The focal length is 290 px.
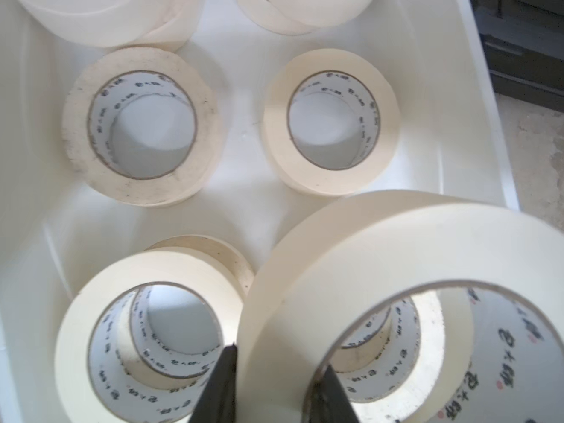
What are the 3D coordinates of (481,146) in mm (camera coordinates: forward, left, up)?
(207, -142, 44)

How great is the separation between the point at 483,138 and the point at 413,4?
0.121 m

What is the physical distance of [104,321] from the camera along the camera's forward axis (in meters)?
0.179

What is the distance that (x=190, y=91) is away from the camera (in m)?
0.223

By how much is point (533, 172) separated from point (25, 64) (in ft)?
1.540

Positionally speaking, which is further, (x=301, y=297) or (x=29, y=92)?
(x=29, y=92)

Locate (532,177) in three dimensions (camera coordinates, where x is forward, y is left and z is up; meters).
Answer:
(0.308, -0.264, 0.034)

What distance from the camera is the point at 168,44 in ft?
0.799

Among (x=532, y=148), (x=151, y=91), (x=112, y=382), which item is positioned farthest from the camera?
(x=532, y=148)

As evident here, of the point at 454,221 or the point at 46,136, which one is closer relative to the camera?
the point at 454,221

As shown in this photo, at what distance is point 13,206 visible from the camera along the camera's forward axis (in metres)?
0.173

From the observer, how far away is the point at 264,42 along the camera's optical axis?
0.270 metres

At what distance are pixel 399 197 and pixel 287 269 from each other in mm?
37

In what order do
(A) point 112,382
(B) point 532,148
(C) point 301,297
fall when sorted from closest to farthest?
(C) point 301,297
(A) point 112,382
(B) point 532,148

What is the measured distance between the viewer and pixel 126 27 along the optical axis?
20.3 cm

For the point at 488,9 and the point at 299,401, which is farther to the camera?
the point at 488,9

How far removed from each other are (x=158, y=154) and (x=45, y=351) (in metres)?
0.154

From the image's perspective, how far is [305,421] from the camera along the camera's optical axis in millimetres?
75

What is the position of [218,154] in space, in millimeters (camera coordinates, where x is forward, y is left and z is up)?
(241, 54, 46)

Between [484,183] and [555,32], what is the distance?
0.449 ft

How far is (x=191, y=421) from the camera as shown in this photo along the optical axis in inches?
2.62

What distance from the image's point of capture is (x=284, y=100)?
0.767 feet

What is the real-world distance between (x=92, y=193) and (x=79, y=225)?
28 mm
